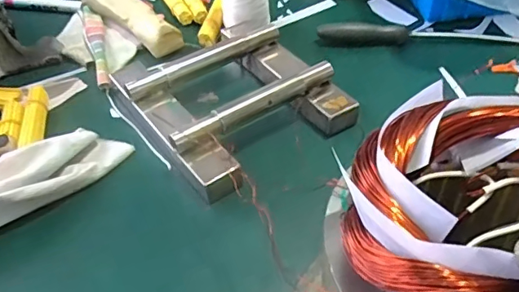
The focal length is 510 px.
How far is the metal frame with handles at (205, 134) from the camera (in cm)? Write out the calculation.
Edge pixels: (157, 156), (328, 61)
Physical size ≈ 19.8 cm
Size in pixels = √((328 − 157)² + (156 − 61)²) = 196 px
Distance = focal length × physical size / size in pixels = 510 × 19.8 / 196 = 51.5 cm
